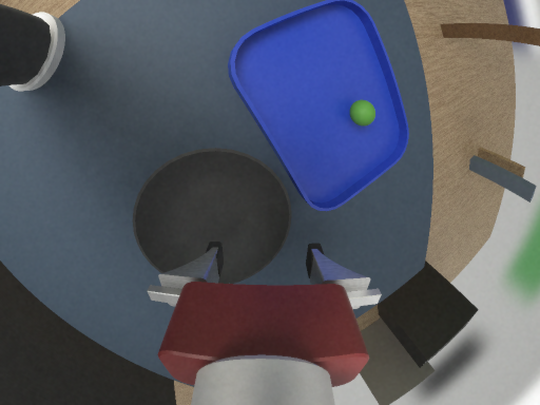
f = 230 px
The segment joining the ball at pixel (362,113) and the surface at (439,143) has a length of 76 inches.
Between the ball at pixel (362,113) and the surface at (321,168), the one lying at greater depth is the surface at (321,168).
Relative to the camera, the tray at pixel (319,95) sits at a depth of 10 inches.
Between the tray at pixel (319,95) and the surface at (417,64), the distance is 8 inches.
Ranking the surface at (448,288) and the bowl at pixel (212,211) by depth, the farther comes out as the surface at (448,288).
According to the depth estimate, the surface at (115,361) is 16 inches from the camera.
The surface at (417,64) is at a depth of 10 inches.
